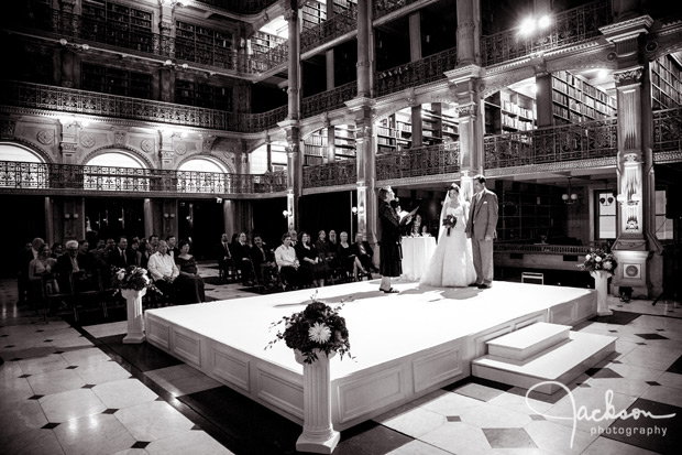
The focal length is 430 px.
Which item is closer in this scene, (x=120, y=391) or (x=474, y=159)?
(x=120, y=391)

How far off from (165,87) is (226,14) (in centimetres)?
388

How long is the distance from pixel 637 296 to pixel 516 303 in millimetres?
3976

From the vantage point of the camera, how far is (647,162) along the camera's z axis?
7.80 metres

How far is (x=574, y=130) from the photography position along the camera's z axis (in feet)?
29.3

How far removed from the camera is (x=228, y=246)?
12.8 m

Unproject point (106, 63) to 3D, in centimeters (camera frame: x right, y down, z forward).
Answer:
(-852, -595, 1571)

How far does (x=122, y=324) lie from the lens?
6676mm

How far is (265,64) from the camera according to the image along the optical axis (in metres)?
18.3

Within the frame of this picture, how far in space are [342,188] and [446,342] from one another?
34.5ft

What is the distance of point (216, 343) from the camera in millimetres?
4051

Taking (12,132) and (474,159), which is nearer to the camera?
(474,159)

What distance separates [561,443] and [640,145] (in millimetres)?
7036

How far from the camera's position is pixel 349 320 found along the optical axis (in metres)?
4.70

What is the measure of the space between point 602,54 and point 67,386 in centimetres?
1013

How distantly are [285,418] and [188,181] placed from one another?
15546 mm

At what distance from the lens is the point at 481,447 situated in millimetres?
2721

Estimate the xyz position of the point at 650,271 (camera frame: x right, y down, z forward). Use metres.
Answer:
(5.56, 0.79, 7.77)

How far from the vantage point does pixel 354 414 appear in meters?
3.10

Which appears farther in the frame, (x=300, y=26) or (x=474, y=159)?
(x=300, y=26)

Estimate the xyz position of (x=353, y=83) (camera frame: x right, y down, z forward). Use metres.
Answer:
(0.41, -4.62, 13.88)

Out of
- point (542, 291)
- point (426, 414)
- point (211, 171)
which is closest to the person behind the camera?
point (426, 414)

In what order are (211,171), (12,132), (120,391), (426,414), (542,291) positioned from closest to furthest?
1. (426,414)
2. (120,391)
3. (542,291)
4. (12,132)
5. (211,171)
